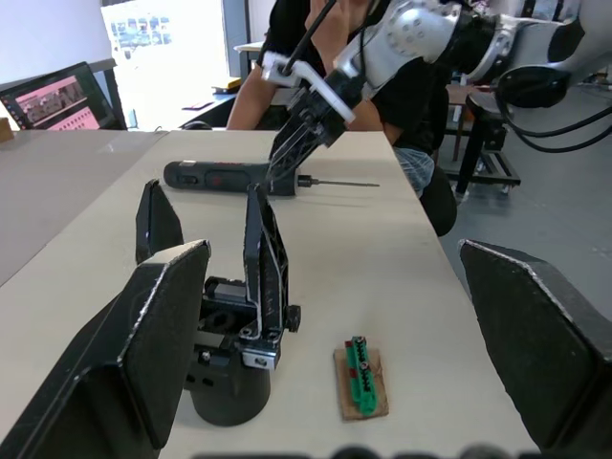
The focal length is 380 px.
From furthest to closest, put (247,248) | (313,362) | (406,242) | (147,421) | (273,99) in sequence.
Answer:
(273,99) > (406,242) > (313,362) > (247,248) > (147,421)

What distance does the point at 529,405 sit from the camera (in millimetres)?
73

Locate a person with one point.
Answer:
(316, 39)

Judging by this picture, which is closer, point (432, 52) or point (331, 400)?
point (331, 400)

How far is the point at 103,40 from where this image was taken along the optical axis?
1040 millimetres

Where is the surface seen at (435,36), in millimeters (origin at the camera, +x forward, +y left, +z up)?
(358, -124, 180)

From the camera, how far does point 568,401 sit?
0.206ft

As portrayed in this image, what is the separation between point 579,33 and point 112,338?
39.8cm

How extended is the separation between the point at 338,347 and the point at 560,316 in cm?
20.5

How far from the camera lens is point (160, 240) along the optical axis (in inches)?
6.85

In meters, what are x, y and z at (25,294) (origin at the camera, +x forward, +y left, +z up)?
(0.308, 0.230, -0.056)

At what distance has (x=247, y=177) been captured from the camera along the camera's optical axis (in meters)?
0.417

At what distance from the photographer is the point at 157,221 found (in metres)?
0.170

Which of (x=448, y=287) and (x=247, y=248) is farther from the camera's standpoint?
(x=448, y=287)

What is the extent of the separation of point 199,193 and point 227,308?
26.5 centimetres

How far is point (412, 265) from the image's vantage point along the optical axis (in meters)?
0.337

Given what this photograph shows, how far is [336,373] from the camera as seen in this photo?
24.0cm
